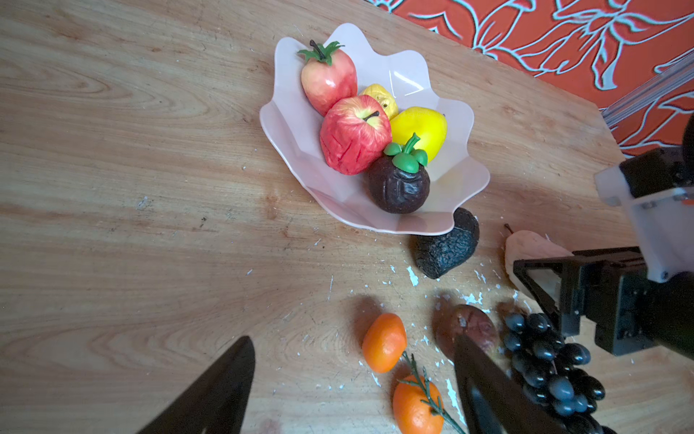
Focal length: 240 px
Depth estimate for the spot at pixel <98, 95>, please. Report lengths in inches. Roughly 9.0 in.
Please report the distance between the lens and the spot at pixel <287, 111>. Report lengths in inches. Roughly 9.5 in.
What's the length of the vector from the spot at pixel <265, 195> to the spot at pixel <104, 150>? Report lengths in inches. Roughly 5.4 in.
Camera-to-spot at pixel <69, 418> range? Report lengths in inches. Roughly 5.8 in.
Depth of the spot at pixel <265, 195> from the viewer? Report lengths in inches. Roughly 9.7 in.
